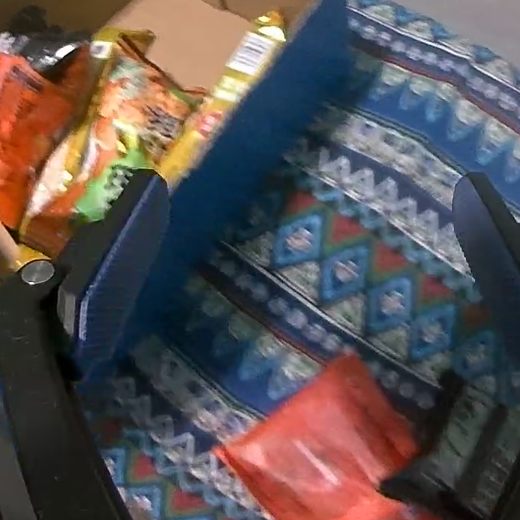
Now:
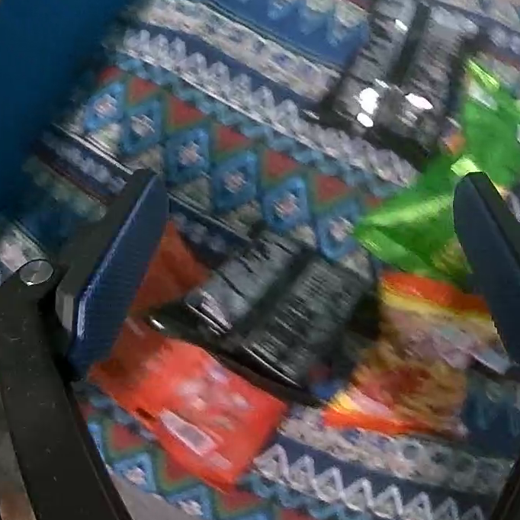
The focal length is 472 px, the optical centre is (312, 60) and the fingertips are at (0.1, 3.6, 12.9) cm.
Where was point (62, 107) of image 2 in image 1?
[238, 227]
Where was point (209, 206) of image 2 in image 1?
[404, 355]
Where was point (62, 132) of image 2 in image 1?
[241, 258]
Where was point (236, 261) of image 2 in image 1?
[453, 423]
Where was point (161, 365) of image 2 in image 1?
[354, 509]
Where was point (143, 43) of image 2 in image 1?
[344, 173]
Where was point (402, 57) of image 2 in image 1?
out of view
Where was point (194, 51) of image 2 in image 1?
[407, 194]
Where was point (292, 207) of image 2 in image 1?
[480, 357]
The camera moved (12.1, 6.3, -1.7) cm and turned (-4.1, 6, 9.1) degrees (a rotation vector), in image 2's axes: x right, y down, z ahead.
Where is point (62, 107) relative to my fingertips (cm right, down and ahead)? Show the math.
Same point in image 1: (238, 227)
Lens distortion: too large to triangulate
Depth ~ 31.1 cm
Right of the camera ~ -18.3 cm
Down from the camera ~ 3.5 cm
From the fingertips = (right, down, depth) - fingertips = (-18.3, 3.5, 31.1) - (0.1, 3.6, 12.9) = (-18.4, -0.1, 18.2) cm
Between the fingers? no
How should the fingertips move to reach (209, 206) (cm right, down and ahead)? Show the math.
Same point in image 1: (404, 355)
Lens distortion: too large to triangulate
Depth ~ 27.8 cm
Right of the camera ~ -6.4 cm
Down from the camera ~ 9.1 cm
From the fingertips = (right, down, depth) - fingertips = (-6.4, 9.1, 27.8) - (0.1, 3.6, 12.9) = (-6.5, 5.5, 14.9) cm
Between the fingers? no
